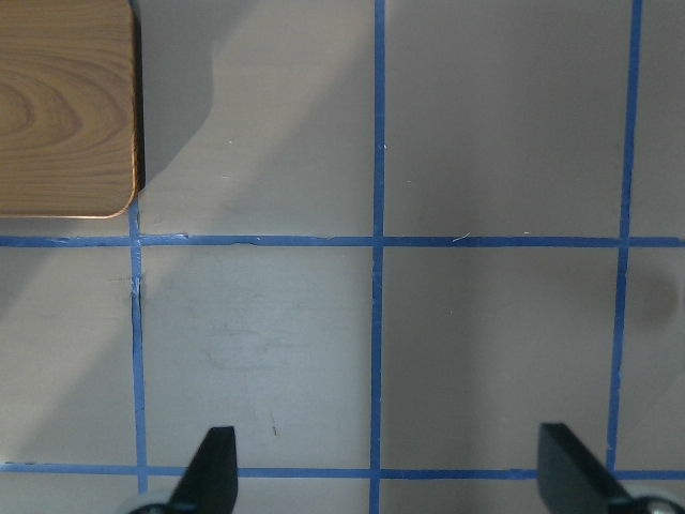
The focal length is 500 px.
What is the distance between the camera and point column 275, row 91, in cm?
The depth is 47.6 cm.
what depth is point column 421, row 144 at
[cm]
Somewhere near 47.9 cm.
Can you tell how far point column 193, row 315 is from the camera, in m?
It's 0.496 m away.
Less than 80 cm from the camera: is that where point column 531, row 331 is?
yes
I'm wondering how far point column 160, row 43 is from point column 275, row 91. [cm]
I get 11.9 cm.
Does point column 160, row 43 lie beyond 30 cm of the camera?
yes
